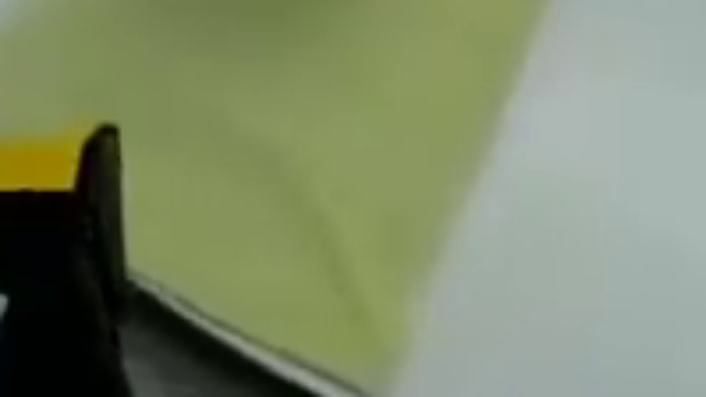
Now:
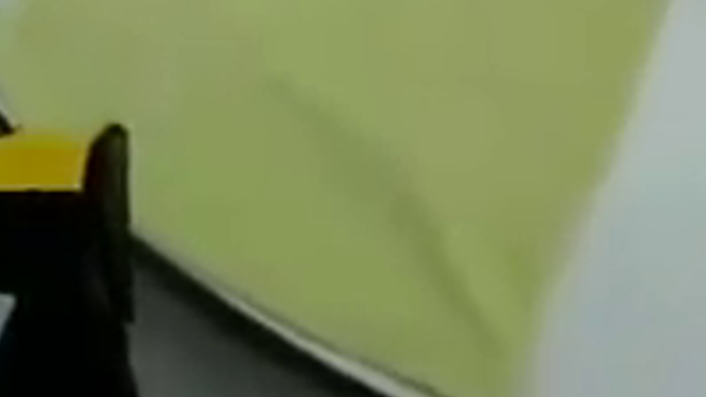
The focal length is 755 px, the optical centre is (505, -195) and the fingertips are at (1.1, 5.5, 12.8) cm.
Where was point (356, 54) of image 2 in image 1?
[272, 85]
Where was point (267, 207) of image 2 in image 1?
[197, 217]
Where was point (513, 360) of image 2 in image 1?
[391, 346]
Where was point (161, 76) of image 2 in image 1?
[114, 109]
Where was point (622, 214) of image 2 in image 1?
[487, 217]
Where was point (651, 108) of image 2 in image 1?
[515, 123]
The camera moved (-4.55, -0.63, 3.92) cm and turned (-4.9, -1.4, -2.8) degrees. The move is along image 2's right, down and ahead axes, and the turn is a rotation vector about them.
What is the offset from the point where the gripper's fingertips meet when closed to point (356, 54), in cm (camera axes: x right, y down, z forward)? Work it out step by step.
Same point in image 1: (272, 85)
Lens distortion: too large to triangulate
Depth ≈ 30.0 cm
Right of the camera ≈ -6.2 cm
Down from the camera ≈ 10.5 cm
Offset = (right, down, depth) − fingertips = (-6.2, 10.5, 30.0) − (1.1, 5.5, 12.8) = (-7.3, 5.0, 17.2) cm
Between the fingers? no
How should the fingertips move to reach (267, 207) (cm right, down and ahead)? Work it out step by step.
Same point in image 1: (197, 217)
Lens distortion: too large to triangulate
Depth ≈ 25.3 cm
Right of the camera ≈ -9.2 cm
Down from the camera ≈ 15.6 cm
Offset = (right, down, depth) − fingertips = (-9.2, 15.6, 25.3) − (1.1, 5.5, 12.8) = (-10.3, 10.1, 12.5) cm
Between the fingers? no
